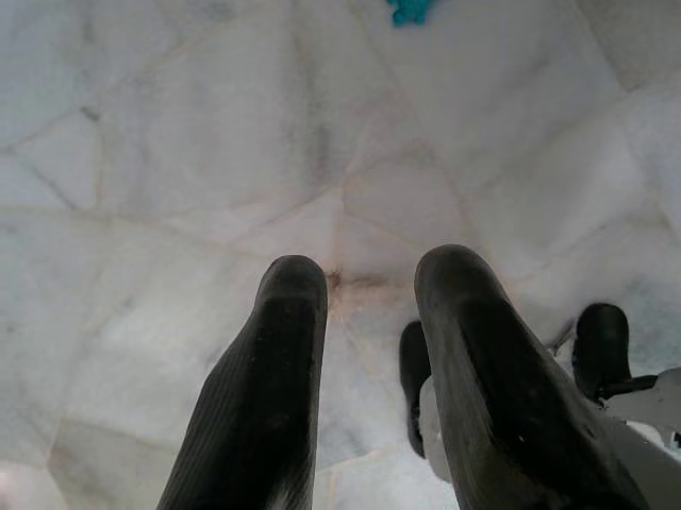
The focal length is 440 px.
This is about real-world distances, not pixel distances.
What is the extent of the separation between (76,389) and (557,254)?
2.525 feet

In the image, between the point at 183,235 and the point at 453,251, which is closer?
the point at 453,251

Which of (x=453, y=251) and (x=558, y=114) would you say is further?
(x=558, y=114)

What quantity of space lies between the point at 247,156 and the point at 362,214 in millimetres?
198

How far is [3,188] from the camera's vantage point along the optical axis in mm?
690

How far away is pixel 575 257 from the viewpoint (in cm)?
63.8

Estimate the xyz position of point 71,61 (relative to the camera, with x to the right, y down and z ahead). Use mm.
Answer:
(-437, -310, 688)

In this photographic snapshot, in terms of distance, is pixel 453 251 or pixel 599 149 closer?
pixel 453 251

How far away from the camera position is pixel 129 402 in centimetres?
67.7

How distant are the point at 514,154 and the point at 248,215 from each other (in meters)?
0.410

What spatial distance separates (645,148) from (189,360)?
0.758 meters

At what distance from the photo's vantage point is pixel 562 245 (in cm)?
63.9

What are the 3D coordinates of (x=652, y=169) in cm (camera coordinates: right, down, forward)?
(45.5, -12.7, 63.9)

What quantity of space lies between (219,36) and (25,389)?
63.8cm

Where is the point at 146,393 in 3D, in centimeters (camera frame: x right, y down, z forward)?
(-31.1, 21.7, 67.5)

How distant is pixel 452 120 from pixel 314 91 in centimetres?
21.4

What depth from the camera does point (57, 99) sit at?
2.258 feet

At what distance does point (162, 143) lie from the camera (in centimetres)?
67.7

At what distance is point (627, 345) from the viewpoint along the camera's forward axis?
0.597m

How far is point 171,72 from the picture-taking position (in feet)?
2.222

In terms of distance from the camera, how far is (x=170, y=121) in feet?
2.218
